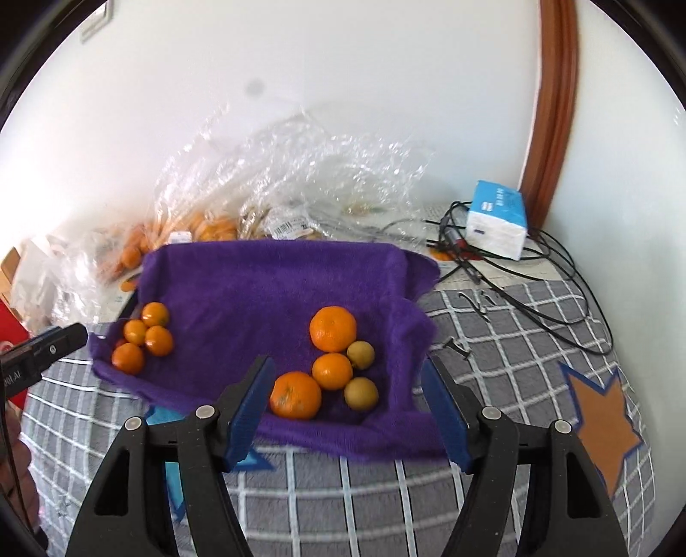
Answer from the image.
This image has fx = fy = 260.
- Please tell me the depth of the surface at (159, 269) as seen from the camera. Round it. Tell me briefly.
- Maybe 30 cm.
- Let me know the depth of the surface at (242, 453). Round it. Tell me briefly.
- Around 7 cm.
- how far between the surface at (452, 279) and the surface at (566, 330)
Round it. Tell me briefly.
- Around 17 cm.
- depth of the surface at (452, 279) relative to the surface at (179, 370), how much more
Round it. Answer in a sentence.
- I'd say 8 cm.
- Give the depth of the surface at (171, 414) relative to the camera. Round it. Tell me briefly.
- Depth: 19 cm.
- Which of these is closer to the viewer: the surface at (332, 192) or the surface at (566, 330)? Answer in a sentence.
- The nearer one is the surface at (566, 330).
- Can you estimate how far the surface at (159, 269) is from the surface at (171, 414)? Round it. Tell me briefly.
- approx 20 cm
